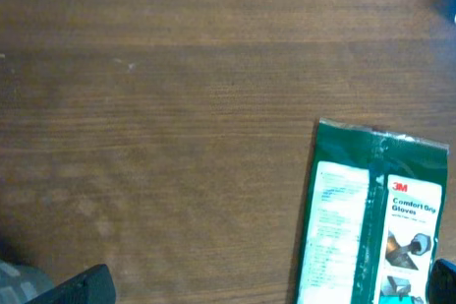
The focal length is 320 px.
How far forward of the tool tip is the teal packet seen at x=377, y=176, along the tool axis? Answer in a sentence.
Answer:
Depth-wise, along the approach, the teal packet seen at x=377, y=176 lies in front of the fingers by 0.210m.
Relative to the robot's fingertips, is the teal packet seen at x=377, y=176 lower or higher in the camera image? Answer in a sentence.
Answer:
The teal packet seen at x=377, y=176 is higher in the camera image.
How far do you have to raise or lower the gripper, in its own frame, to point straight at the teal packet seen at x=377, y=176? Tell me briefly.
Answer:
It's 0.075m down in the gripper's frame.
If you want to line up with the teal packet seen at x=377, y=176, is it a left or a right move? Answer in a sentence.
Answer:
The teal packet seen at x=377, y=176 is positioned to the gripper's right.
